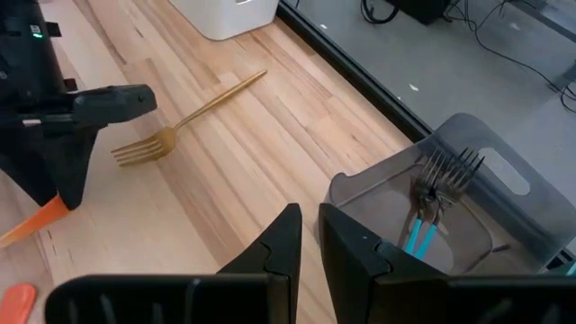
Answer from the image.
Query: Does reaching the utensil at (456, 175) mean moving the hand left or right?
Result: Going by the photo, right.
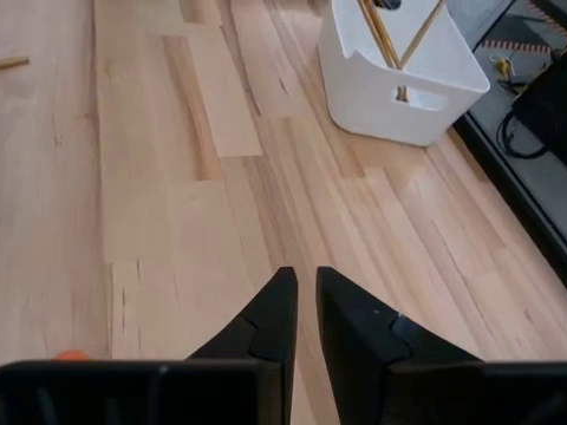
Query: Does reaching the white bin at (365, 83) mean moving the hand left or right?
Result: Going by the photo, right.
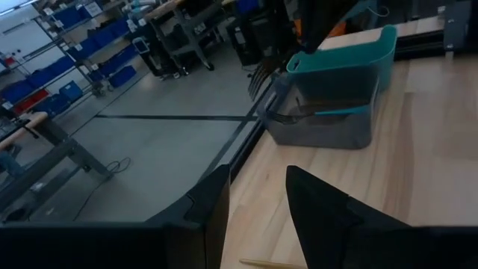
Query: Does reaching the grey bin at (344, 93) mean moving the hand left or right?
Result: Going by the photo, right.
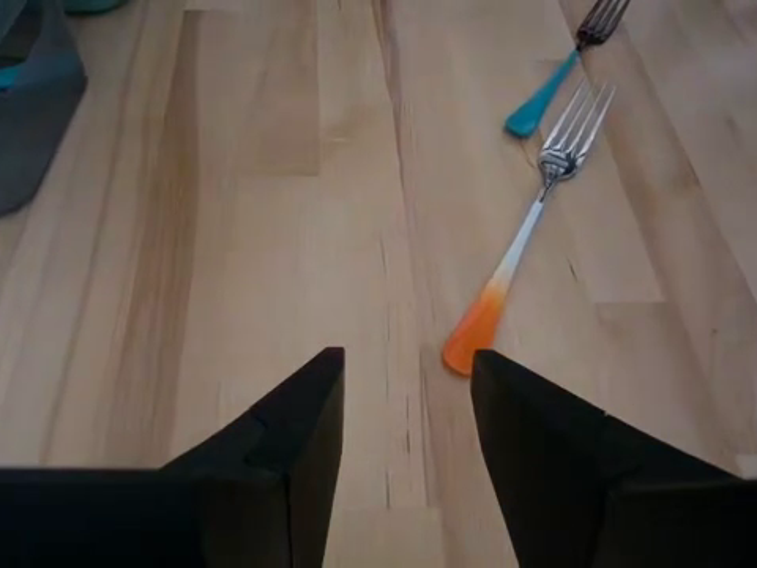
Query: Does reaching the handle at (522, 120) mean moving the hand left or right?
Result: Going by the photo, right.
